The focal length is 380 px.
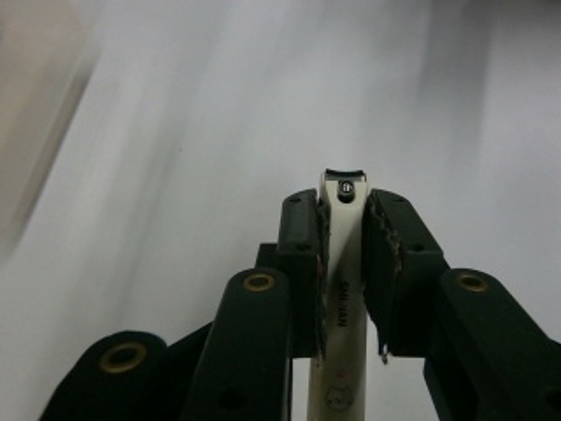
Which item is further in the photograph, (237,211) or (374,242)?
(237,211)

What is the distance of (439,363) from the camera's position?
68 mm

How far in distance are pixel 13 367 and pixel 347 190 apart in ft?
0.59

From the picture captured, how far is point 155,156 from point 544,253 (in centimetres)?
21.7

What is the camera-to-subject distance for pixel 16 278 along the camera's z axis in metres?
0.19

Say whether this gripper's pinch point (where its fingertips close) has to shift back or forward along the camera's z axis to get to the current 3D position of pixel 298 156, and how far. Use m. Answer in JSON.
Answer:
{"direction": "forward", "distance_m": 0.101}

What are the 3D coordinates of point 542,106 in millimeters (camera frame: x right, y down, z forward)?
(161, -64, 222)

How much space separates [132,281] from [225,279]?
1.79 inches

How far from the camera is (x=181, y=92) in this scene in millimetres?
227

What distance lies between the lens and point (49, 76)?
23.0cm

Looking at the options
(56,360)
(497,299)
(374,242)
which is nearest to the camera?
(497,299)

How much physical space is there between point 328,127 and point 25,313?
180mm

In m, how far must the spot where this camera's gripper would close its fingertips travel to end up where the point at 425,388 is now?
0.11

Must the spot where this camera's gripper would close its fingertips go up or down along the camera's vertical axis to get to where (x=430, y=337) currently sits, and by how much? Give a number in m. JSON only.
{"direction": "down", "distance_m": 0.019}

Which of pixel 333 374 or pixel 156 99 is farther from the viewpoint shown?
pixel 156 99

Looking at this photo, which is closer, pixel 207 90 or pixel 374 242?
pixel 374 242

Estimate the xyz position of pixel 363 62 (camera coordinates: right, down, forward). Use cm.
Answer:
(5.2, -9.2, 23.3)

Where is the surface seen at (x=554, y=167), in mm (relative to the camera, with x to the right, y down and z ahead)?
(159, -25, 209)

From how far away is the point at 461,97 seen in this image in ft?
0.74

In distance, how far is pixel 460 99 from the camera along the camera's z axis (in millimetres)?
224

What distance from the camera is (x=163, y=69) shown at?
23.2 centimetres

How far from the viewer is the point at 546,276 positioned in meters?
0.19

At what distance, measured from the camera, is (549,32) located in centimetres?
23.9

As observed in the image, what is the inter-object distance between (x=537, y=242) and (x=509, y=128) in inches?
2.75

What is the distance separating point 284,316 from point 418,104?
198mm

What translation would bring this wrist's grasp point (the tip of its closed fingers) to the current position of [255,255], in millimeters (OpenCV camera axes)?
(-31, 16, 84)

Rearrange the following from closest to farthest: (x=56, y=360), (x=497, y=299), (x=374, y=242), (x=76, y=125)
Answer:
(x=497, y=299), (x=374, y=242), (x=56, y=360), (x=76, y=125)
